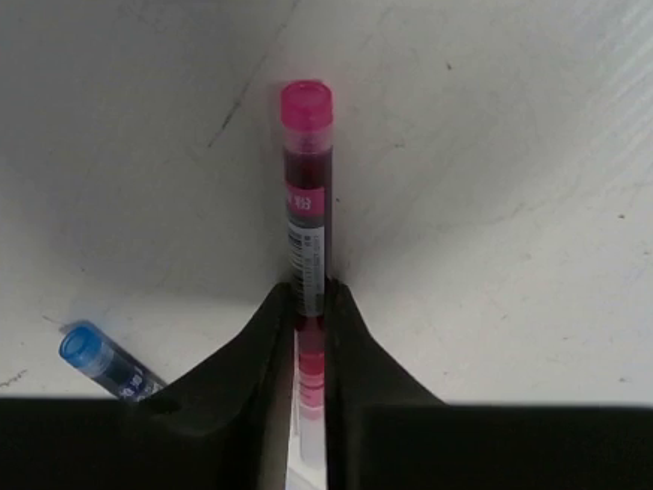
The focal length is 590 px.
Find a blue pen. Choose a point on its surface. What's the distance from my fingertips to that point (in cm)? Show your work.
Where the fingertips would meet: at (311, 296), depth: about 14.9 cm
Blue pen: at (100, 354), depth: about 15.1 cm
Ahead = object depth - fingertip depth = 15.1 - 14.9 = 0.2 cm
Right of the fingertips: about -5.5 cm
Down from the fingertips: about 1.5 cm
Distance = sqrt(ahead^2 + right^2 + down^2) = sqrt(0.2^2 + (-5.5)^2 + 1.5^2) = 5.7 cm
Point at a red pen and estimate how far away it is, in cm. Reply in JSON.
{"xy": [307, 185], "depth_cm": 11.4}
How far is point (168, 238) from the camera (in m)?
0.13
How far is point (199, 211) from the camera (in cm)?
12.4
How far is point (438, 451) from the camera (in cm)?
3.3
